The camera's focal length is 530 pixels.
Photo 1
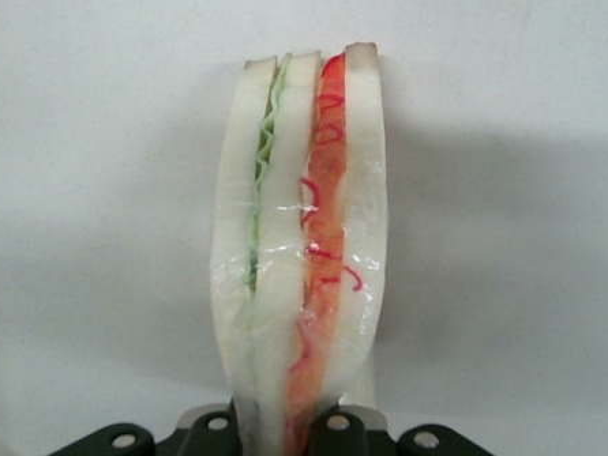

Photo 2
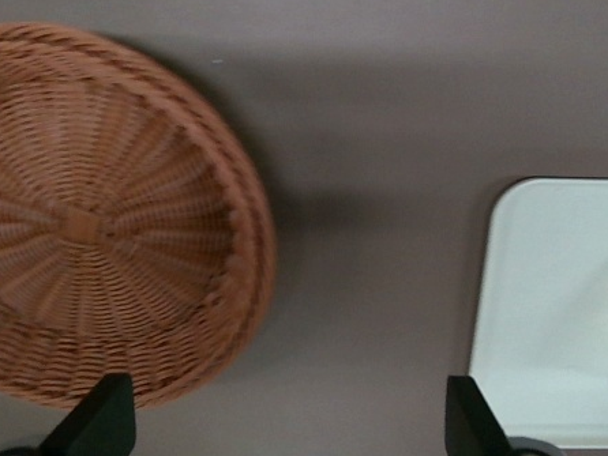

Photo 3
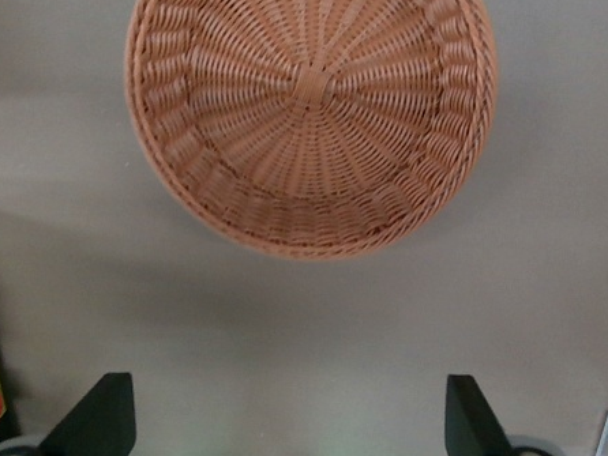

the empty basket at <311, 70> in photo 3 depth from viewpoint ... 0.445 metres
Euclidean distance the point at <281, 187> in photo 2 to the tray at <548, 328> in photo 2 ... 0.260 metres
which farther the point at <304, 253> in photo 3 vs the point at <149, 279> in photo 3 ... the point at <149, 279> in photo 3
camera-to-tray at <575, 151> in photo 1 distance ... 0.203 metres
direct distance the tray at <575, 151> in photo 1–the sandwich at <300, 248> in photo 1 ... 0.134 metres
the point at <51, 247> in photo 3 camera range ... 0.555 metres
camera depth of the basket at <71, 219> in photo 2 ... 0.409 metres
